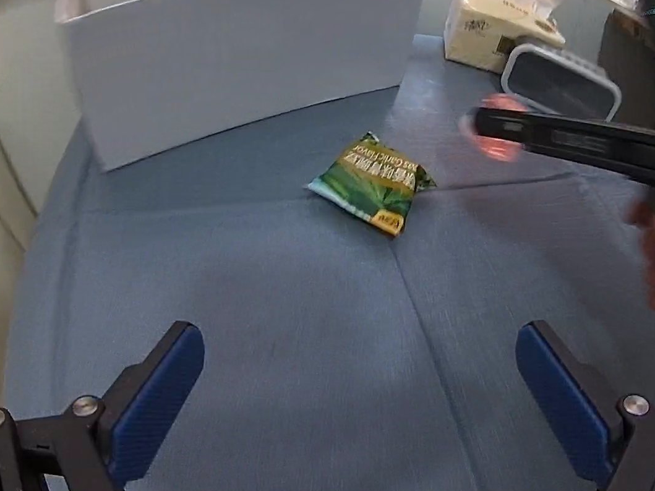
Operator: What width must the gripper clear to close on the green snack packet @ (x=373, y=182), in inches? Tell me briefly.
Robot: Measured across, the green snack packet @ (x=373, y=182) comes to 2.4 in.
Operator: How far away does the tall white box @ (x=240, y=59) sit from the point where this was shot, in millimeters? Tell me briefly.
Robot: The depth of the tall white box @ (x=240, y=59) is 244 mm.
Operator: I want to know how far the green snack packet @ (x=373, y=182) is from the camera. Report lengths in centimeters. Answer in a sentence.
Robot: The distance from the camera to the green snack packet @ (x=373, y=182) is 25.0 cm.
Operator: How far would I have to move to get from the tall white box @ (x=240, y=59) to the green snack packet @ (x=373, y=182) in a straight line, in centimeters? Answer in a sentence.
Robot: Measured point to point, the tall white box @ (x=240, y=59) and the green snack packet @ (x=373, y=182) are 12.9 cm apart.
